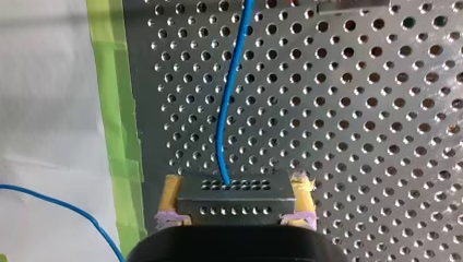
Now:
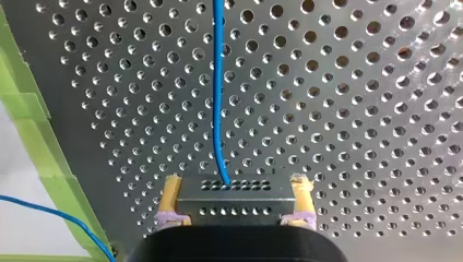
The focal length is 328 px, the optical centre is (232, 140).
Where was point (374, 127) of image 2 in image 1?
[408, 246]
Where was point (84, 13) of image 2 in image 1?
[195, 117]
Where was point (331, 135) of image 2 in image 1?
[371, 245]
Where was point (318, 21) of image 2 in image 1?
[373, 159]
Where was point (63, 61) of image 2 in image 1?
[168, 145]
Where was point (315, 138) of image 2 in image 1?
[356, 244]
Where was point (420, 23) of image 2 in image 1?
[455, 177]
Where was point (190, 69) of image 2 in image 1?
[264, 170]
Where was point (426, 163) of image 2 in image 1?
out of view
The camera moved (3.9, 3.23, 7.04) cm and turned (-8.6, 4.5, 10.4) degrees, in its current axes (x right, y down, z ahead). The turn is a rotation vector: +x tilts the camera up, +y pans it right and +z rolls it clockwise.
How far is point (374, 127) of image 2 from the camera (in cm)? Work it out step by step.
Match in image 1: (408, 246)
Lens distortion: small
Corrected for the turn = (408, 246) rotated by (8.6, -4.5, -10.4) degrees = (382, 162)
Parallax in y = 162 - 127 = 35 px
Pixels from centre = 162 - 140 = 22 px
Depth = (focal length × move down - pixels from centre × move ahead) / parallax = (328 × 3.23 - 22 × 7.04) / 35 = (1059.44 - 154.88) / 35 = 904.56 / 35 = 25.8 cm
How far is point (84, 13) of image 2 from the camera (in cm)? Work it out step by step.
Match in image 1: (195, 117)
Lens distortion: small
Corrected for the turn = (195, 117) rotated by (8.6, -4.5, -10.4) degrees = (159, 76)
Parallax in x = 159 - 84 = 75 px
Pixels from centre = 159 - 232 = -73 px
Depth = (focal length × move right - pixels from centre × move ahead) / parallax = (328 × 3.9 - (-73) × 7.04) / 75 = (1279.2 - (-513.92)) / 75 = 1793.12 / 75 = 23.9 cm
